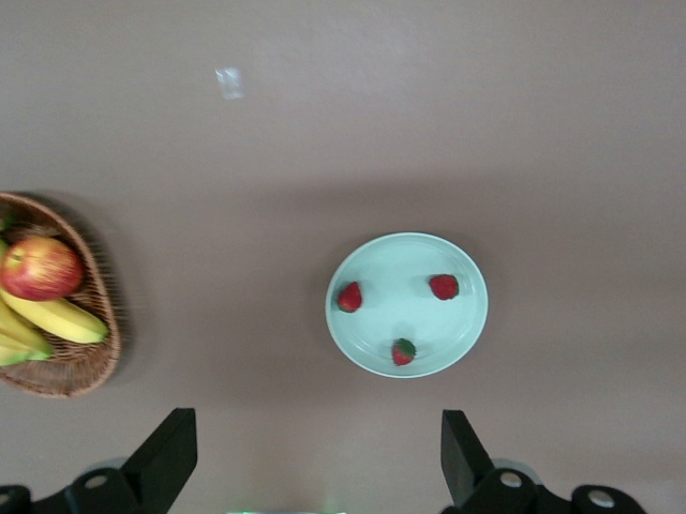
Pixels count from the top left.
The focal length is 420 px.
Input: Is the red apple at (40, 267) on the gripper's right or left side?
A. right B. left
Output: B. left
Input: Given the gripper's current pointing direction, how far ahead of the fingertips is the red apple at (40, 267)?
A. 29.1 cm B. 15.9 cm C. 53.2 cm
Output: A. 29.1 cm
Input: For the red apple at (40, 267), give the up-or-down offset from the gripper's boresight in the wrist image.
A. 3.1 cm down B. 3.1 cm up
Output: B. 3.1 cm up
